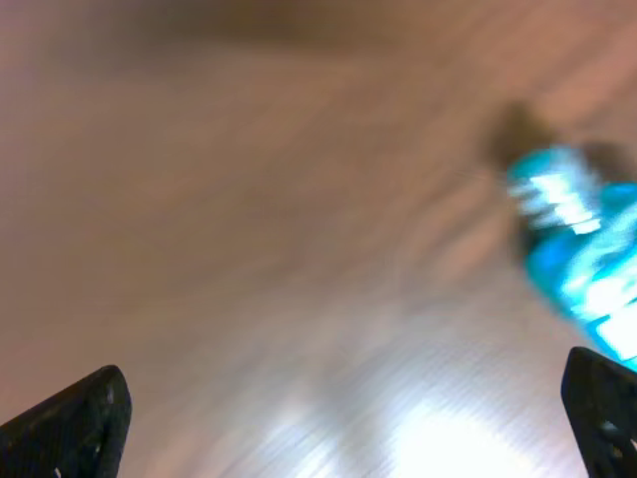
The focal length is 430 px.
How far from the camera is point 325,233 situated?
23.5cm

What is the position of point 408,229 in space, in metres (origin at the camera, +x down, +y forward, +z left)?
(-0.005, 0.235, -0.049)

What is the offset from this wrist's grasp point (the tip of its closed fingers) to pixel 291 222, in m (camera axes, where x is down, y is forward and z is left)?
(-0.043, 0.139, 0.017)

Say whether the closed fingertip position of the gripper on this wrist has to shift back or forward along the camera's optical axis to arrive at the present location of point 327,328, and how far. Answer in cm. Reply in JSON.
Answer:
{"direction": "forward", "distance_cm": 14.7}

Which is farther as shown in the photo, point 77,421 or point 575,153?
point 575,153

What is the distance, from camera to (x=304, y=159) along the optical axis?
229 millimetres

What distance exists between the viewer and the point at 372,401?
9.74 inches

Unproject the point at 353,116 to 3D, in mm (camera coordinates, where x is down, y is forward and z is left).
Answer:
(-65, 227, -19)

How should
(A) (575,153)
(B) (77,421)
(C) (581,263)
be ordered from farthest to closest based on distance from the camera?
(A) (575,153) → (C) (581,263) → (B) (77,421)

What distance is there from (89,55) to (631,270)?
29.3cm

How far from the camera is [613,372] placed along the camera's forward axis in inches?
3.07

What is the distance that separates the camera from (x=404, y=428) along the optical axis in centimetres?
25.0

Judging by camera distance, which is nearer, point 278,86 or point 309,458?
point 278,86

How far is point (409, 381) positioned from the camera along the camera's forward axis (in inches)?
9.68

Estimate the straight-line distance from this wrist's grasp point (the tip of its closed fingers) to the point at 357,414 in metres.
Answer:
0.169

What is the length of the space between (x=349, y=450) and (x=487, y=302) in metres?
0.118

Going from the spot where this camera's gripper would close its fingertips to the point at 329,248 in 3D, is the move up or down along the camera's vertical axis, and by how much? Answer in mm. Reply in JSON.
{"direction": "up", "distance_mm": 29}

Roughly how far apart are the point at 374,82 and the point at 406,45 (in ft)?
0.083

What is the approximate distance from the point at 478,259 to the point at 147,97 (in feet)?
0.646

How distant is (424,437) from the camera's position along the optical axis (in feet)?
0.822

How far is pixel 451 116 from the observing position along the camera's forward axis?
0.227 metres

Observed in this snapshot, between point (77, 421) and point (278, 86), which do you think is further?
point (278, 86)

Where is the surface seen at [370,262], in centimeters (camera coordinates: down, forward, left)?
(1.3, 23.7, -2.9)

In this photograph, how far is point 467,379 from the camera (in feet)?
0.808

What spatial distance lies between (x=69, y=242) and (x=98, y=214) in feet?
0.073

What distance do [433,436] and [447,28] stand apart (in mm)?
228

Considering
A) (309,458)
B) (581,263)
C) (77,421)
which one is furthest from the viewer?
(309,458)
